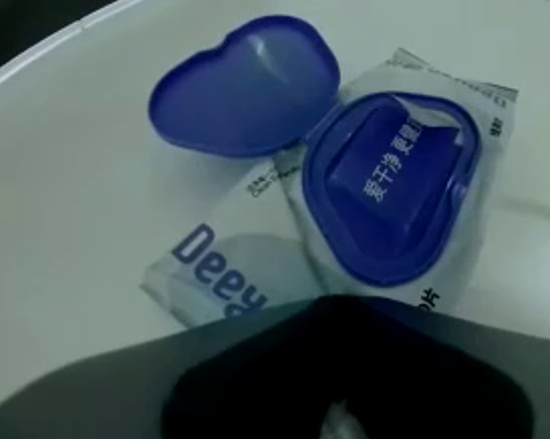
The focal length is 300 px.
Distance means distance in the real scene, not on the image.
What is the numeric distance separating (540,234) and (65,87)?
0.331 metres

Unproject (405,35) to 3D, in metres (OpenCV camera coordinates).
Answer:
(0.117, -0.168, 0.227)

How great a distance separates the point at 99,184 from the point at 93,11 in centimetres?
23.4

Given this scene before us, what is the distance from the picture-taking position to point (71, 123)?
7.24 inches

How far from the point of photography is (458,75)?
0.195 m

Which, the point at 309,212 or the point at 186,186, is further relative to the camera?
the point at 186,186

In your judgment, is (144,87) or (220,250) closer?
(220,250)

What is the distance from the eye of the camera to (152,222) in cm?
14.7

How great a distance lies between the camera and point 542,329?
0.105m

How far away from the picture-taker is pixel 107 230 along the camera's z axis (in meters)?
0.146

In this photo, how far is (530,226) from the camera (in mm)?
128

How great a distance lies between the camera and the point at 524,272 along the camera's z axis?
11.8 cm

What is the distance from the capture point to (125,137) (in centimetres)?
17.5

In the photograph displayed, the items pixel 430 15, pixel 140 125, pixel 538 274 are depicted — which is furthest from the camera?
pixel 430 15

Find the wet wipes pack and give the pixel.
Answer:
(379,196)

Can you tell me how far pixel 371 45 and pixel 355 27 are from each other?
0.035 metres

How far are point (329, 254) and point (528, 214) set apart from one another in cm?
11.4

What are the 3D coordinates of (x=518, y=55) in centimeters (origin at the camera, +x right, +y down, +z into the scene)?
(23.9, -15.6, 21.0)
